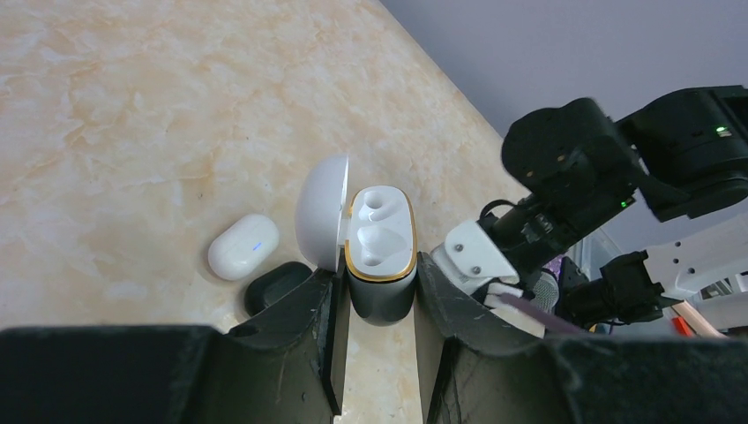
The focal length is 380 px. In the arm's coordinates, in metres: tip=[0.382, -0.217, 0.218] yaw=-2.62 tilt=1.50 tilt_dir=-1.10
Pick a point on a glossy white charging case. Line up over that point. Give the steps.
Glossy white charging case: pixel (370, 227)
Where the gripper would land: (234, 366)
Error right in the image ≈ -0.020 m (as if seen from straight overhead; perspective puts the point's pixel right of the landing spot)
Error up in the image ≈ -0.005 m (as if seen from straight overhead; perspective puts the point's pixel above the landing spot)
Image right, in the arm's axes = (cos(yaw), sin(yaw)) = (cos(-2.62), sin(-2.62)) = (-0.867, -0.498)
Image up, in the arm's axes = (-sin(yaw), cos(yaw)) = (0.498, -0.867)
Move = error right × image right + error up × image up = -0.020 × (-0.867, -0.498) + (-0.005) × (0.498, -0.867) = (0.015, 0.014) m
Goal = tip + move = (0.382, -0.217) + (0.015, 0.014) = (0.397, -0.203) m
Length of the move = √(0.015² + 0.014²) = 0.021 m
Lined up already (within 0.02 m)? 0.021 ≥ 0.02, so no
